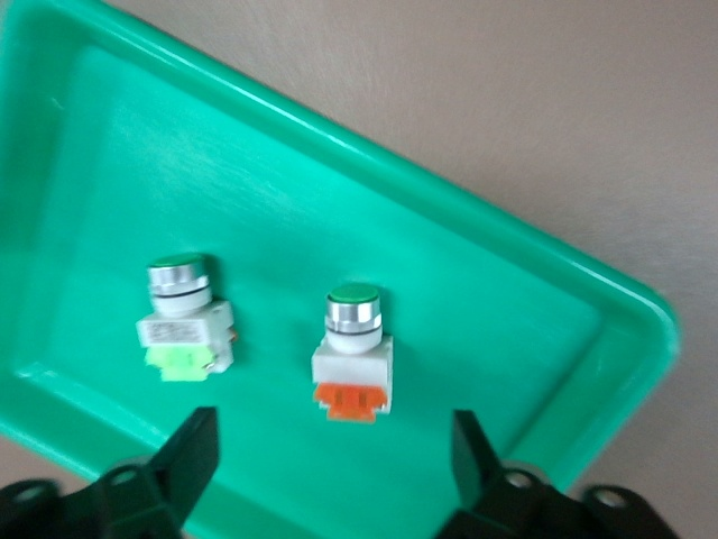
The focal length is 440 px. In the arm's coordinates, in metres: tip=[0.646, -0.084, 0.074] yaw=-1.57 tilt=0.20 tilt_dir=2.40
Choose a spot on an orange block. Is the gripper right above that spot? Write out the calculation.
Orange block: pixel (352, 403)
Where the gripper would land: (353, 381)
Offset right in the image ≈ -0.001 m
Offset up in the image ≈ -0.011 m
Image right, in the arm's axes = (cos(yaw), sin(yaw)) = (cos(-1.57), sin(-1.57)) = (0.001, -1.000)
Image up, in the arm's axes = (-sin(yaw), cos(yaw)) = (1.000, 0.001)
Move = offset right × image right + offset up × image up = -0.001 × (0.001, -1.000) + (-0.011) × (1.000, 0.001) = (-0.011, 0.001) m
Target = tip + move = (0.646, -0.084) + (-0.011, 0.001) = (0.635, -0.083) m
Distance to move = √((-0.011)² + 0.001²) = 0.011 m
Lined up (within 0.02 m)? 0.011 < 0.02, so yes
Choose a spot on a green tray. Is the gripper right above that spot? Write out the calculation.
Green tray: pixel (146, 152)
Where the gripper would land: (353, 381)
Offset right in the image ≈ -0.110 m
Offset up in the image ≈ 0.111 m
Image right, in the arm's axes = (cos(yaw), sin(yaw)) = (cos(-1.57), sin(-1.57)) = (0.001, -1.000)
Image up, in the arm's axes = (-sin(yaw), cos(yaw)) = (1.000, 0.001)
Move = offset right × image right + offset up × image up = -0.110 × (0.001, -1.000) + 0.111 × (1.000, 0.001) = (0.111, 0.110) m
Target = tip + move = (0.646, -0.084) + (0.111, 0.110) = (0.757, 0.026) m
Distance to move = √(0.111² + 0.110²) = 0.156 m
Lined up (within 0.02 m)? 0.156 ≥ 0.02, so no
